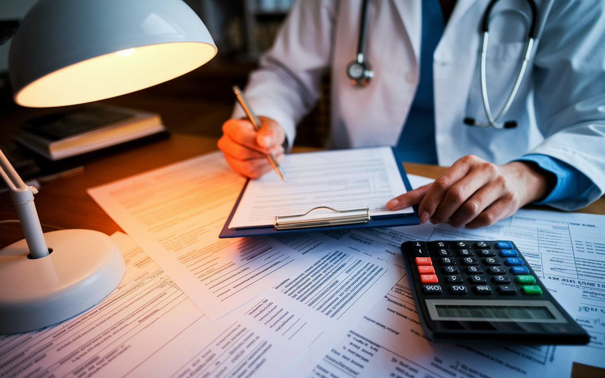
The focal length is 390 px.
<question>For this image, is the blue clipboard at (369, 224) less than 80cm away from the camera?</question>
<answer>Yes.</answer>
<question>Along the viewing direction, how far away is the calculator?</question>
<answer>About 32.2cm.</answer>
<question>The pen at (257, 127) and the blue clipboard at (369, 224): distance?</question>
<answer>About 24.4cm.</answer>
